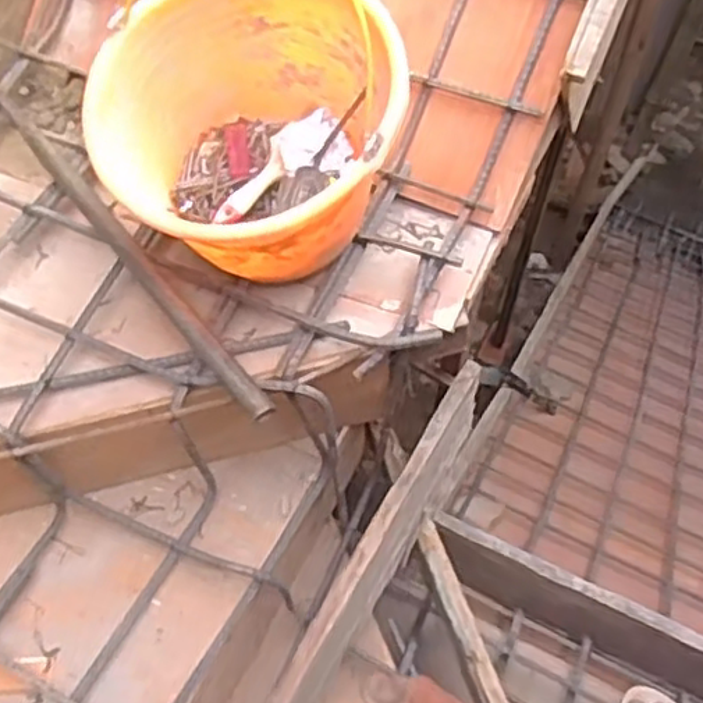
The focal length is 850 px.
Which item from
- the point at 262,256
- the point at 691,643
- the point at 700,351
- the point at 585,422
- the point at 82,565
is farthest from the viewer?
the point at 700,351

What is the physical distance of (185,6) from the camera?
2.691 ft

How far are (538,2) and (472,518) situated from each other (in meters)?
0.988

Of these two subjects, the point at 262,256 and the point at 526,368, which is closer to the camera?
the point at 262,256

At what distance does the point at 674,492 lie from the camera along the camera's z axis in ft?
6.272

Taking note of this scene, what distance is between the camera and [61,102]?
44.37 inches

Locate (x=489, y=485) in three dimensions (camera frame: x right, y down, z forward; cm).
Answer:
(28.2, 27.4, 173.3)

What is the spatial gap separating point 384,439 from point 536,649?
0.457 meters

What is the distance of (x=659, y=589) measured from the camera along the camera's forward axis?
1632 mm

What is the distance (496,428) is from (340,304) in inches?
41.00

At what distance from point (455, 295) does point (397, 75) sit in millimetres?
285

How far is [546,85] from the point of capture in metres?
0.989

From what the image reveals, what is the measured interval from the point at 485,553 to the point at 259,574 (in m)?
0.454

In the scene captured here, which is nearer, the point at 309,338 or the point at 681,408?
the point at 309,338

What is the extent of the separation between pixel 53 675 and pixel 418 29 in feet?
2.828

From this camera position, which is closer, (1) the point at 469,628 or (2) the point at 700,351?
(1) the point at 469,628

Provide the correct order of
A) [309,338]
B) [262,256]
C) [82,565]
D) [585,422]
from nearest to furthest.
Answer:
[262,256]
[309,338]
[82,565]
[585,422]

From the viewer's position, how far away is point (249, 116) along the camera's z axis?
96.8 cm

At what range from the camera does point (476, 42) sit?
967 mm

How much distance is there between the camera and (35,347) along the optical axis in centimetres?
94.0

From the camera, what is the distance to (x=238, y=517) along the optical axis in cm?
103.4

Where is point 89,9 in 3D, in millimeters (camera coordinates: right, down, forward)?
(-344, -450, 1116)

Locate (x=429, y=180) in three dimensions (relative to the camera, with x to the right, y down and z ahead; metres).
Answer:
(0.091, -0.201, 0.999)
